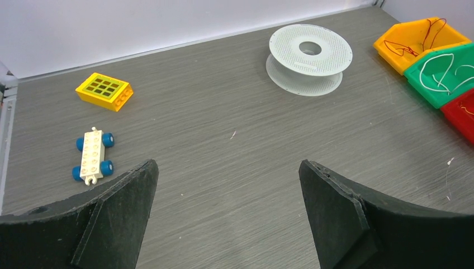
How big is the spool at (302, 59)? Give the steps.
Real size ≈ 17.6 cm
Opposite edges: (270, 54), (347, 66)
Size in the image = √((347 - 270)² + (66 - 54)²) = 78 px
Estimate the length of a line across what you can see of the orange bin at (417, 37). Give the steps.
Real size ≈ 18.8 cm
Opposite edges: (382, 57), (449, 25)
Size in the image = √((449 - 382)² + (57 - 25)²) = 74 px
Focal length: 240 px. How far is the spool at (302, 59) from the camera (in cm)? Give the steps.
Distance from the camera = focal length · real size / size in the image = 240 · 17.6 / 78 = 54.2 cm
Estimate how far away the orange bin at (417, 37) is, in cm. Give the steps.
Distance from the camera = focal length · real size / size in the image = 240 · 18.8 / 74 = 61.0 cm
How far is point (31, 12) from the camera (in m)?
0.51
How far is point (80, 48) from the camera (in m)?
0.60
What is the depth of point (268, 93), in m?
0.58
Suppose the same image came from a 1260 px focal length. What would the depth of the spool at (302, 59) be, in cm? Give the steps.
Distance from the camera = focal length · real size / size in the image = 1260 · 17.6 / 78 = 284.3 cm
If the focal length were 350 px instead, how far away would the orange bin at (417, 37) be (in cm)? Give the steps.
Distance from the camera = focal length · real size / size in the image = 350 · 18.8 / 74 = 88.9 cm
